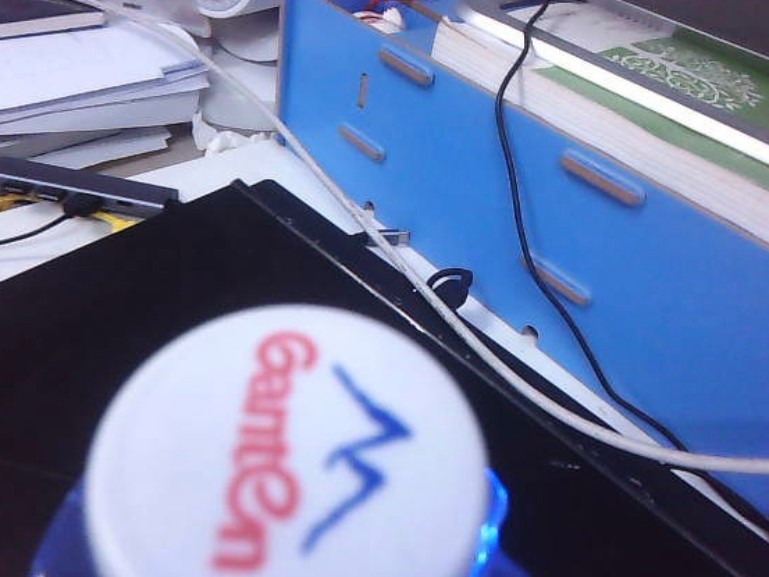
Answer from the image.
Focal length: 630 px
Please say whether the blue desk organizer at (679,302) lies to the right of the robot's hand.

yep

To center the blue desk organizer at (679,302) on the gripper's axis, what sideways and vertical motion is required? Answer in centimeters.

14.8 cm to the right and 7.3 cm down

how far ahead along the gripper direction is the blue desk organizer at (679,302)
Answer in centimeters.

17.5 cm

